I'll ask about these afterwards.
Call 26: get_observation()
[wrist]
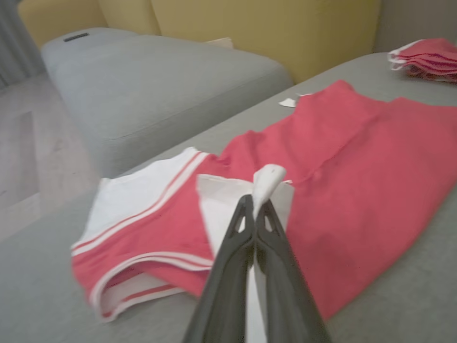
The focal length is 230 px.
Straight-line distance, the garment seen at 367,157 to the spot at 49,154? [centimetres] 145.2
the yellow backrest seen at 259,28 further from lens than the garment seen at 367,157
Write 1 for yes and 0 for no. 1
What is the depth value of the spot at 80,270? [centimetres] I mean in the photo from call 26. 19.8
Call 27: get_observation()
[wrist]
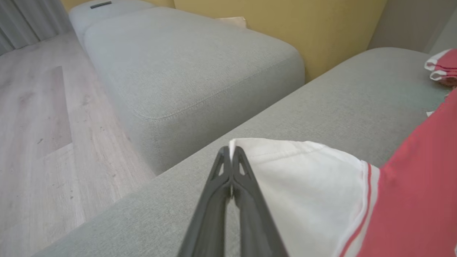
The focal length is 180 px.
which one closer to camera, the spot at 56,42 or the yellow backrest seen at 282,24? yellow backrest seen at 282,24
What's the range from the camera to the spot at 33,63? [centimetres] 174.8
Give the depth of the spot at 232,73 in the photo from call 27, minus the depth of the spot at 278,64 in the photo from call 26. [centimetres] -20.3
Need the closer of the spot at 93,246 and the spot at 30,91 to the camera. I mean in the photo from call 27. spot at 93,246
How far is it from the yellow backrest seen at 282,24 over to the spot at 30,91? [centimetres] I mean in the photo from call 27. 182.2
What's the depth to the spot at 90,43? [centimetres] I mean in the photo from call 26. 134.9
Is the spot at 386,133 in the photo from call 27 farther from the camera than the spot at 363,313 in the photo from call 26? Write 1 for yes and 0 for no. 1
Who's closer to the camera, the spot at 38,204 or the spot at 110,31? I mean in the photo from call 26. spot at 38,204
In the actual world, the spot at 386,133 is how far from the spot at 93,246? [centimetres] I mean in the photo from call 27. 39.1
